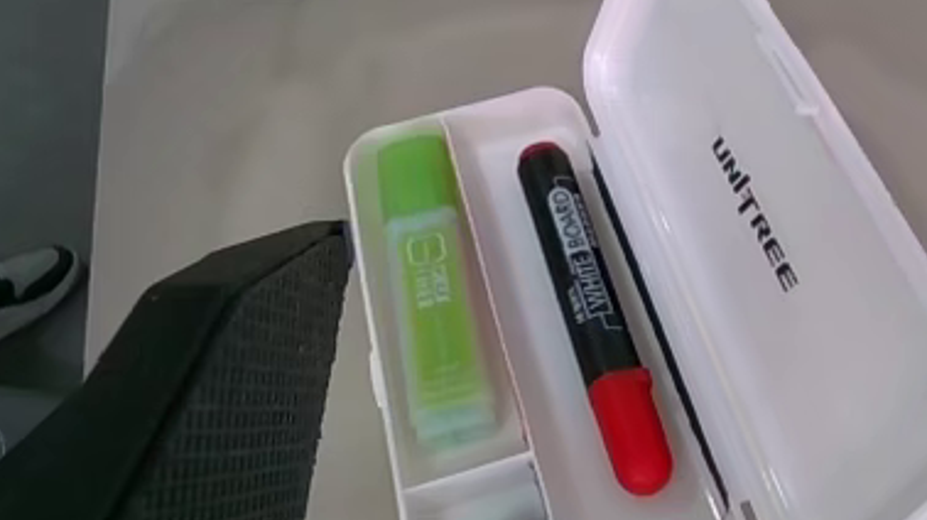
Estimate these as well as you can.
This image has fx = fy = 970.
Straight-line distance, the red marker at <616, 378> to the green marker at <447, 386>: 5 centimeters.
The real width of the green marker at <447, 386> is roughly 2 centimeters.
